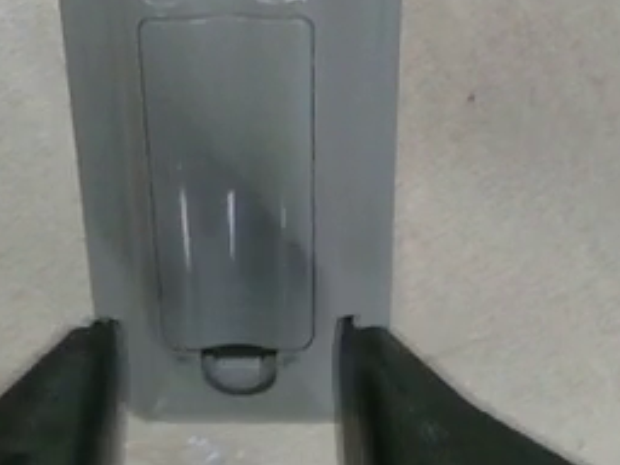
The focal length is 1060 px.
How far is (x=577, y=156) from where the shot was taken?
0.178 metres

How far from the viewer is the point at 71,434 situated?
0.103 meters

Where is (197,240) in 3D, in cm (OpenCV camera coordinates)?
(-1.7, 0.1, 16.1)

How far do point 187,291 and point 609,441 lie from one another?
0.094m

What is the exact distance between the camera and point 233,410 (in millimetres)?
181

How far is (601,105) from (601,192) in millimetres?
16

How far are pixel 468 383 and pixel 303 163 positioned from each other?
6.7 centimetres

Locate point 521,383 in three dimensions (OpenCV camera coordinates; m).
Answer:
(0.039, 0.028, 0.203)

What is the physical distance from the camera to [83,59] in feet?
0.495

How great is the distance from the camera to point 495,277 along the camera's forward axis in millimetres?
190

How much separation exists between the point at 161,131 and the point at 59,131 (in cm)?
3.1

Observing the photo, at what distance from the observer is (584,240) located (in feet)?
0.612

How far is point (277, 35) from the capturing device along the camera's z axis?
5.68 inches

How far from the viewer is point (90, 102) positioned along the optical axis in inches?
6.11

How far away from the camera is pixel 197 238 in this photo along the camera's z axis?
161 millimetres

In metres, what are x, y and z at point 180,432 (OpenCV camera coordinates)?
(-0.026, 0.039, 0.209)

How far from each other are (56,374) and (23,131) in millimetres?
69

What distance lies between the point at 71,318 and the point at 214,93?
66 mm
